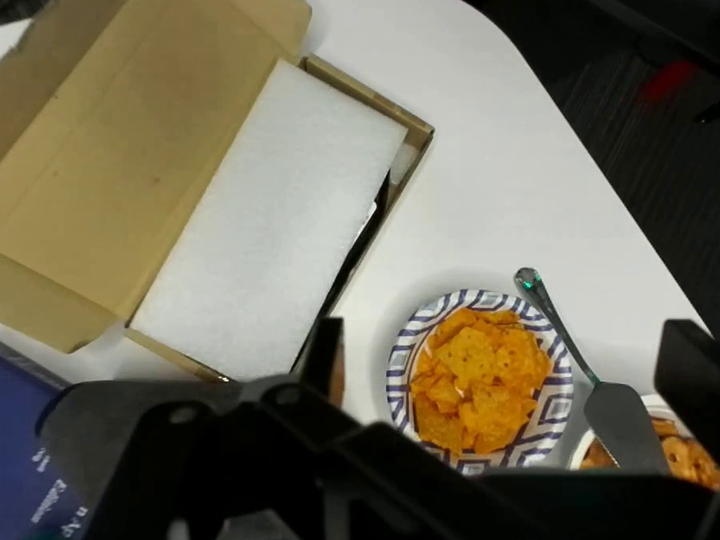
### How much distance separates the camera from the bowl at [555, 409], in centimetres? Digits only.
45.0

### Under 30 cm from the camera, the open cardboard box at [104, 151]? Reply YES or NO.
NO.

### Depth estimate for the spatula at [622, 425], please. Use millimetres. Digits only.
419

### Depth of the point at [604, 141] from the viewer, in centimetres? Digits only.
146.0

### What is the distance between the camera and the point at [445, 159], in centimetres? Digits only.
50.2

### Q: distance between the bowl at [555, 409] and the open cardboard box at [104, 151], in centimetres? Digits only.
38.2

